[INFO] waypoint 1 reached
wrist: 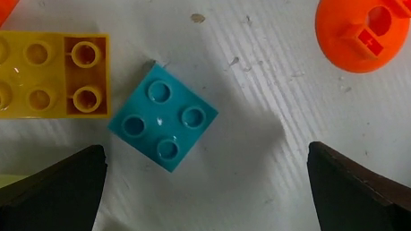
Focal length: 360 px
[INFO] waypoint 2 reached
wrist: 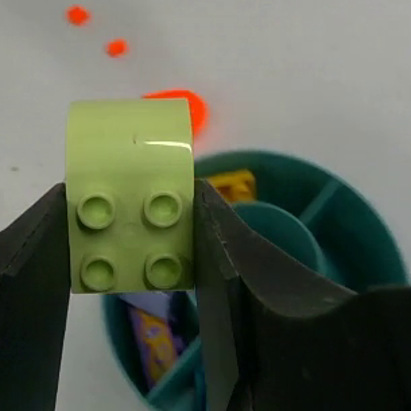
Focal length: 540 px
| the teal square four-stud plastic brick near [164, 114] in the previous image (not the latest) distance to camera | 136 millimetres |
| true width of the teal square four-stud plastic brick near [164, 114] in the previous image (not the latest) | 31 millimetres |
